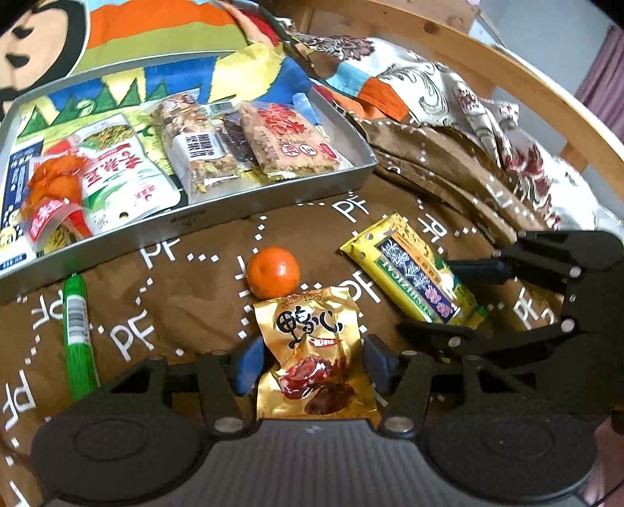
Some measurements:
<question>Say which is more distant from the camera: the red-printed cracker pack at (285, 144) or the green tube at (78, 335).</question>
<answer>The red-printed cracker pack</answer>
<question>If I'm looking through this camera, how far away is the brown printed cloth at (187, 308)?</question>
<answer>15.4 cm</answer>
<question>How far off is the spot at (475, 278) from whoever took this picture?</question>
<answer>17.7 cm</answer>
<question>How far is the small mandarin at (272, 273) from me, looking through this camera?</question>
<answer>16.7 cm</answer>
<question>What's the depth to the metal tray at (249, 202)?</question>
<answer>19.1 cm</answer>
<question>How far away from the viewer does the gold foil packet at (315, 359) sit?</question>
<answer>14.0 cm</answer>
